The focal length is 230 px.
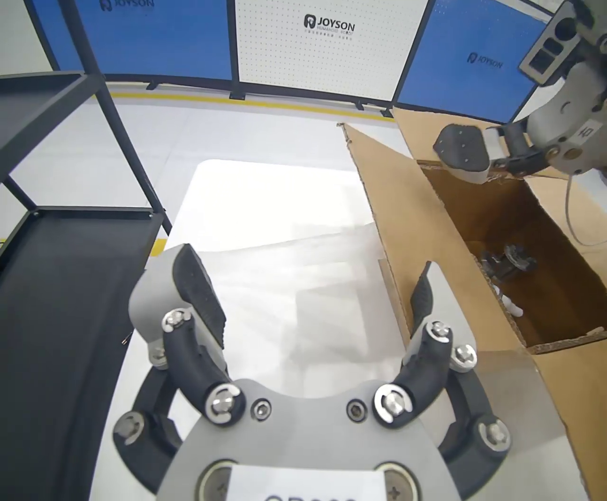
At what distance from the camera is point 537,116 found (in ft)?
0.501

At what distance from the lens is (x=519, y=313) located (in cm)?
32.5

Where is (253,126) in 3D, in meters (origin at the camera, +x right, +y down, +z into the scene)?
(-0.444, -0.988, 1.768)

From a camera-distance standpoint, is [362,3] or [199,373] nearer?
[199,373]

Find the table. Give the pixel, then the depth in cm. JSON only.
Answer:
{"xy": [284, 214], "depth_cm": 42.2}

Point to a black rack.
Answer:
(56, 285)

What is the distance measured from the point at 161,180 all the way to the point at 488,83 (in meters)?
2.977

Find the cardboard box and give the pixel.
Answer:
[403,227]

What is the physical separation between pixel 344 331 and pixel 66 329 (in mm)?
570

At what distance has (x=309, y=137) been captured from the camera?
1797mm

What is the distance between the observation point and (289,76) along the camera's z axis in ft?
6.321

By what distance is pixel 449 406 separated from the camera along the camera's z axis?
267 millimetres

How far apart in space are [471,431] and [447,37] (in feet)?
9.040

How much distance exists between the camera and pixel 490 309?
0.162 meters

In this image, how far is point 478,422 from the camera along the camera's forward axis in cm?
6.2

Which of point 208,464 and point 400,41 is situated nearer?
point 208,464

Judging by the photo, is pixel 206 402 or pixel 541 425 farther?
pixel 541 425

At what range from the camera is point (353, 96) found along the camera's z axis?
210.8 centimetres

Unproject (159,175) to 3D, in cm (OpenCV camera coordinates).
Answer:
(-87.4, -43.8, 127.6)

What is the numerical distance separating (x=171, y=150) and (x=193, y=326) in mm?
1746
